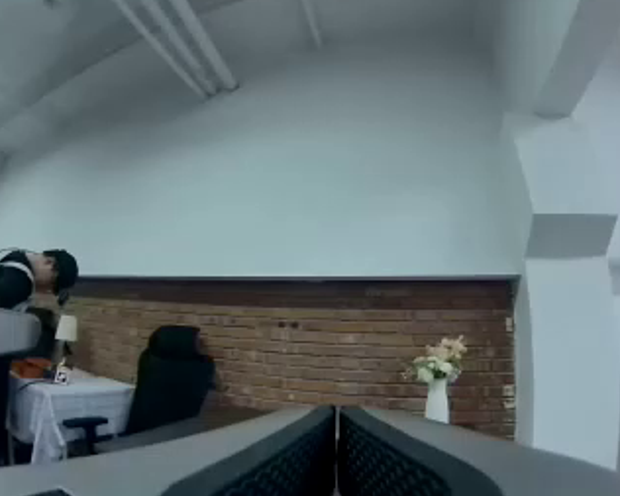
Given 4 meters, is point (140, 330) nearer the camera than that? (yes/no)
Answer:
yes
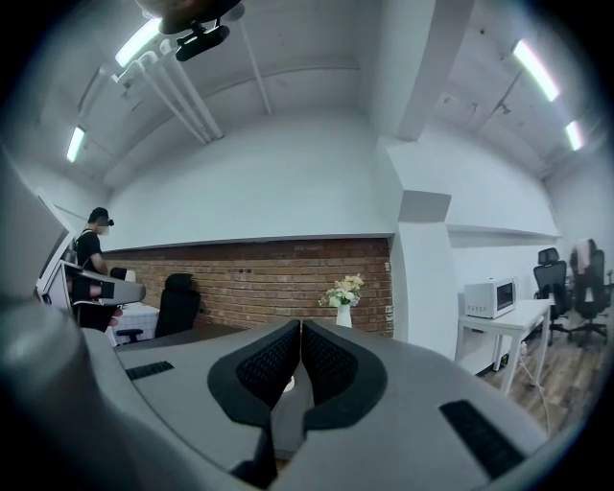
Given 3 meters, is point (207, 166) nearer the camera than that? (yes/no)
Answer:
yes
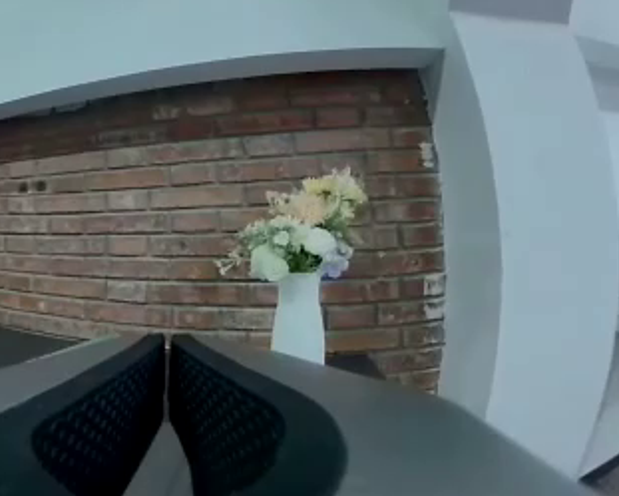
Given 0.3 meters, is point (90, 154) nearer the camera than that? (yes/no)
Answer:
no
